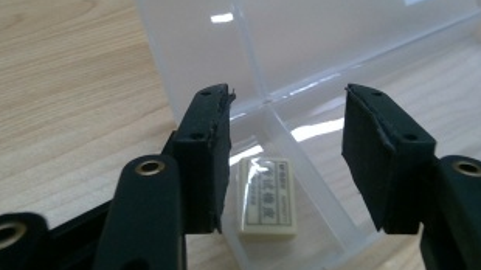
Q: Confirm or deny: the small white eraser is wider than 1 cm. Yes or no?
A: Yes.
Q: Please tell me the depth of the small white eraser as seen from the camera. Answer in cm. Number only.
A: 14.3
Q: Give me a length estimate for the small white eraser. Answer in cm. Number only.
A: 3.4
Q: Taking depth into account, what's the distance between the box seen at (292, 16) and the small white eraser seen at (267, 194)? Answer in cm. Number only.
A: 8.5
